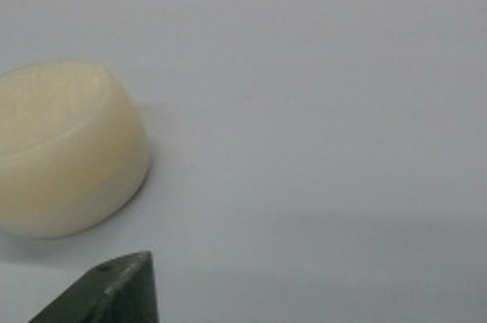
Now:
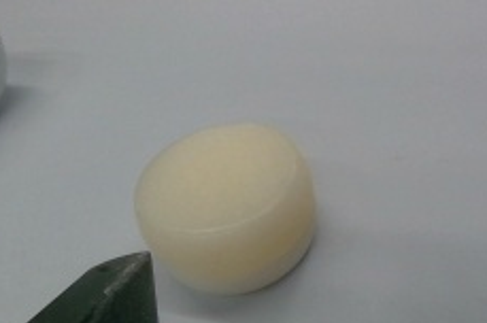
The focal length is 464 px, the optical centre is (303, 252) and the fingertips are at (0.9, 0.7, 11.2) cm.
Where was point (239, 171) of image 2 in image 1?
[46, 103]
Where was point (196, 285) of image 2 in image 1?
[10, 227]
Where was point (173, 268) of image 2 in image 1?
out of view
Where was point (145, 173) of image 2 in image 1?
out of view
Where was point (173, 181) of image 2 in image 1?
out of view
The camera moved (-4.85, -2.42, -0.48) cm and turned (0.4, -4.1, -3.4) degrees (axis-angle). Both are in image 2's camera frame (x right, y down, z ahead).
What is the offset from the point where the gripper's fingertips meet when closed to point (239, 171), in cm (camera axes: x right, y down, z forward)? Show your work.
Match in image 1: (46, 103)
Lens distortion: small
Corrected for the turn = (46, 103) rotated by (-0.4, 4.1, 3.4) degrees = (97, 98)
Disparity in x = 97 - 239 = -142 px
Pixels from centre = 97 - 303 = -206 px
Depth = (focal length × move right - pixels from centre × move ahead) / disparity = (464 × (-4.85) - (-206) × (-0.48)) / (-142) = (-2250.4 - 98.88) / (-142) = -2349.28 / (-142) = 16.5 cm
Right of the camera = (x - centre x) × depth / focal length = (239 - 303) × 16.5 / 464 = -2.3 cm
Down from the camera = (y - centre y) × depth / focal length = (171 - 252) × 16.5 / 464 = -2.9 cm
Offset = (right, down, depth) - fingertips = (-2.3, -2.9, 16.5) - (0.9, 0.7, 11.2) = (-3.2, -3.6, 5.3) cm
Between the fingers? no
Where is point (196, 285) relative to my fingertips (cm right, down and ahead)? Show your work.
Match in image 1: (10, 227)
Lens distortion: small
Corrected for the turn = (10, 227) rotated by (-0.4, 4.1, 3.4) degrees = (56, 216)
Disparity in x = 56 - 196 = -140 px
Pixels from centre = 56 - 303 = -247 px
Depth = (focal length × move right - pixels from centre × move ahead) / disparity = (464 × (-4.85) - (-247) × (-0.48)) / (-140) = (-2250.4 - 118.56) / (-140) = -2368.96 / (-140) = 16.9 cm
Right of the camera = (x - centre x) × depth / focal length = (196 - 303) × 16.9 / 464 = -3.9 cm
Down from the camera = (y - centre y) × depth / focal length = (285 - 252) × 16.9 / 464 = 1.2 cm
Offset = (right, down, depth) - fingertips = (-3.9, 1.2, 16.9) - (0.9, 0.7, 11.2) = (-4.8, 0.5, 5.7) cm
Between the fingers? no
